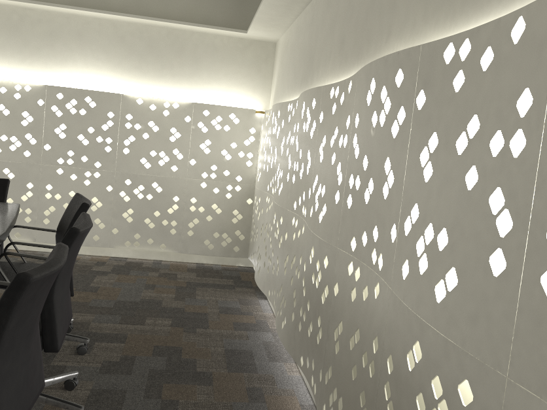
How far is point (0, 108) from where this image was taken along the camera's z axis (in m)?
4.87

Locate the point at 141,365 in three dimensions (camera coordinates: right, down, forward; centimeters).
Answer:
(-63, 77, 280)

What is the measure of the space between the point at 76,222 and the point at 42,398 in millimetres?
679

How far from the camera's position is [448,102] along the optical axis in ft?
4.36

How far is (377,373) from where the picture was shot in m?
1.61

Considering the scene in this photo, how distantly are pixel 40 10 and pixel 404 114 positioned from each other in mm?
4051

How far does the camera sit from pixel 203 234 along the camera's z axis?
16.6 feet

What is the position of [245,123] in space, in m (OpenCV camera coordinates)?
(-0.24, -0.70, 5.00)

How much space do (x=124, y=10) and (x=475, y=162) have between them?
14.4 ft

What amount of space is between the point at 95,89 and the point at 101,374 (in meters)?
2.99

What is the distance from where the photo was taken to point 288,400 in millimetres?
2573

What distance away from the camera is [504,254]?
1.01 m

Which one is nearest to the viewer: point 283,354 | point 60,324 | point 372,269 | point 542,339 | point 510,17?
point 542,339

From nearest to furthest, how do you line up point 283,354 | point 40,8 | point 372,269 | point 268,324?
1. point 372,269
2. point 283,354
3. point 268,324
4. point 40,8

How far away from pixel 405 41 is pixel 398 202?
22.8 inches

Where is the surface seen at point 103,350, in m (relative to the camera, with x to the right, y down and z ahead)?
(-0.86, 0.73, 2.94)

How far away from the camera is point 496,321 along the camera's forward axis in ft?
3.33

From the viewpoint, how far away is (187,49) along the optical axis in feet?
16.5

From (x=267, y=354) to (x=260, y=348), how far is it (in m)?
0.09

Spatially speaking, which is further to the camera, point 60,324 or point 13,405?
point 60,324

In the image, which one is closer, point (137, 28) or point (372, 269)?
point (372, 269)

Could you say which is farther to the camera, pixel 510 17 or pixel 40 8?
pixel 40 8

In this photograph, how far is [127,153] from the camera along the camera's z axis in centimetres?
490
